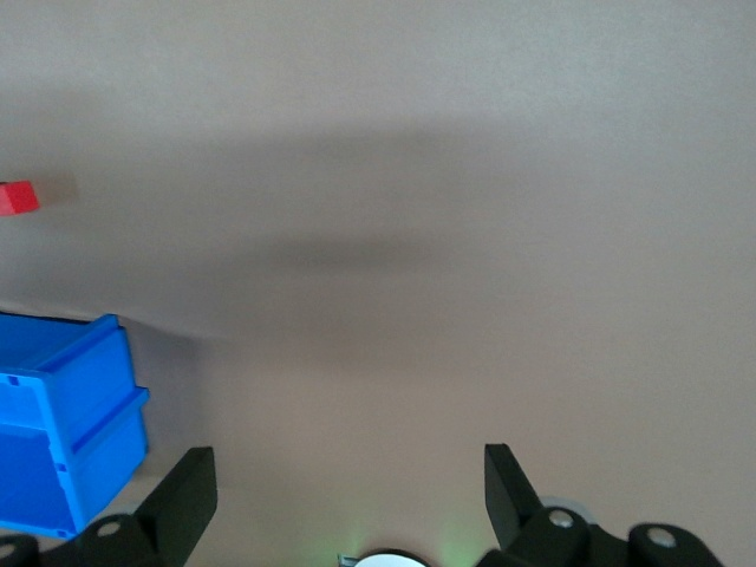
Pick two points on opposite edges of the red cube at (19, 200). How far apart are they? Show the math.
True size ≈ 4.0 cm
Edges: (19, 181), (19, 213)
Apparent size = 213 − 181 = 32 px
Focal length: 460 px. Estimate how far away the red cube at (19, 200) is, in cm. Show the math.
Distance from the camera = focal length × true size / apparent size = 460 × 4.0 / 32 = 57.5 cm
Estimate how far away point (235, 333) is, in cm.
60.0
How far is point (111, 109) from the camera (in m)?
0.515
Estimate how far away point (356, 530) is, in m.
0.699
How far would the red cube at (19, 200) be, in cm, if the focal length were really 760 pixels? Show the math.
Distance from the camera = focal length × true size / apparent size = 760 × 4.0 / 32 = 95.0 cm
